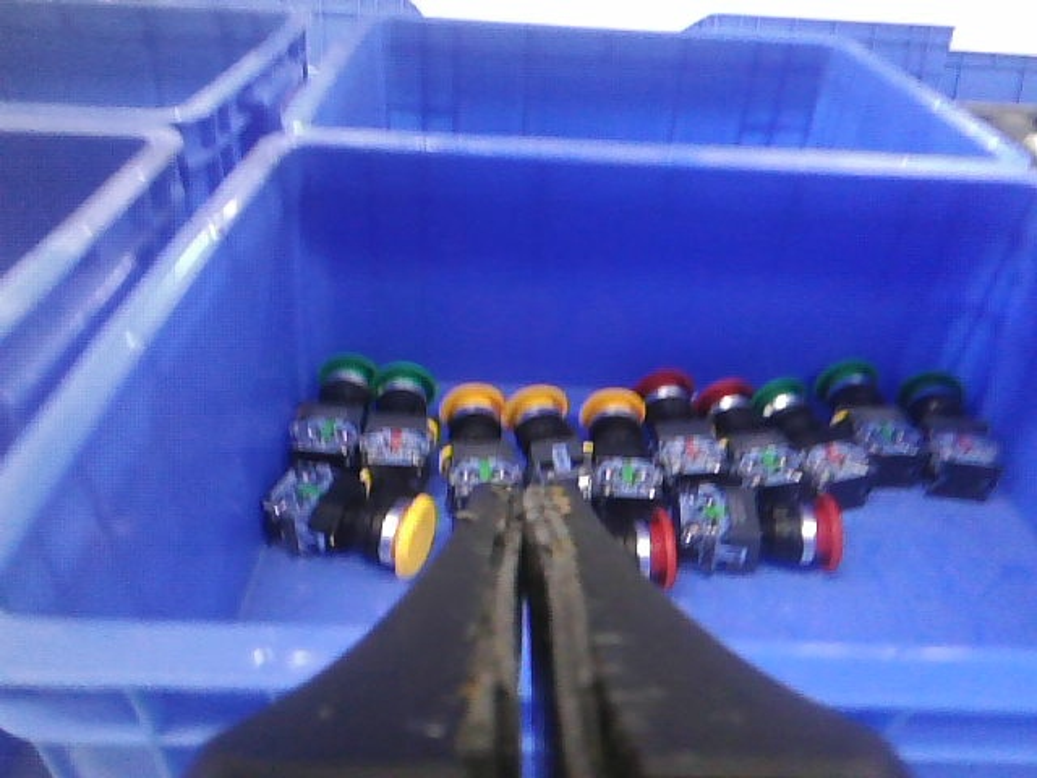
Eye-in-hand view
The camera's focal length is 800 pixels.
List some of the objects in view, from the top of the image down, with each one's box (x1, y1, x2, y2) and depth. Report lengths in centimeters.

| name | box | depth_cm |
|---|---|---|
| blue plastic bin | [0, 0, 306, 206] | 71.3 |
| blue plastic bin | [285, 19, 1024, 164] | 69.3 |
| blue plastic bin | [0, 113, 185, 455] | 31.6 |
| blue plastic bin | [0, 130, 1037, 776] | 26.3 |

